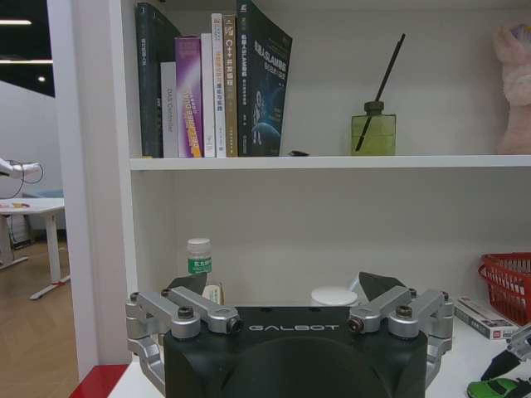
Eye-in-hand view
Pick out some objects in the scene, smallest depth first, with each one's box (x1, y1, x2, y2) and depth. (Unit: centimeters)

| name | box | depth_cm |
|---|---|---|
| small black object | [481, 351, 520, 381] | 47.2 |
| book | [212, 13, 227, 158] | 51.2 |
| book | [223, 15, 238, 158] | 53.6 |
| book | [175, 37, 203, 158] | 54.9 |
| book | [135, 2, 181, 158] | 56.1 |
| book | [201, 33, 216, 158] | 56.6 |
| book | [160, 62, 178, 158] | 56.9 |
| white table | [110, 318, 531, 398] | 57.6 |
| white round container | [311, 286, 358, 307] | 59.0 |
| book | [236, 0, 292, 156] | 60.2 |
| red plastic basket | [479, 253, 531, 325] | 66.1 |
| green diffuser bottle | [351, 101, 396, 156] | 69.1 |
| white table | [0, 198, 70, 300] | 283.6 |

